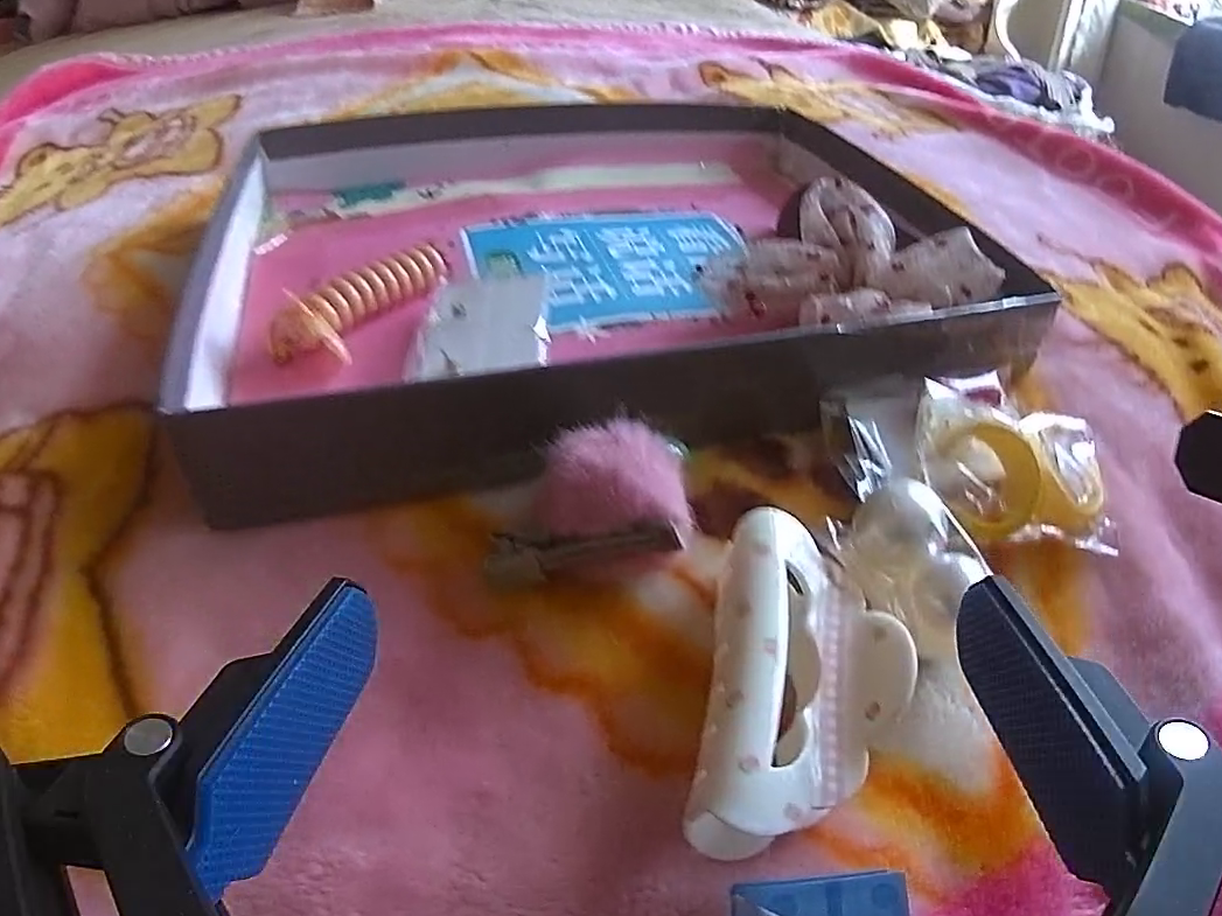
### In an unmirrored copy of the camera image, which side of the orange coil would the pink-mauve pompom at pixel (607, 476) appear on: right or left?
right

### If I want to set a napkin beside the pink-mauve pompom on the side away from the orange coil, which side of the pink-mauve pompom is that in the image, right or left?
right

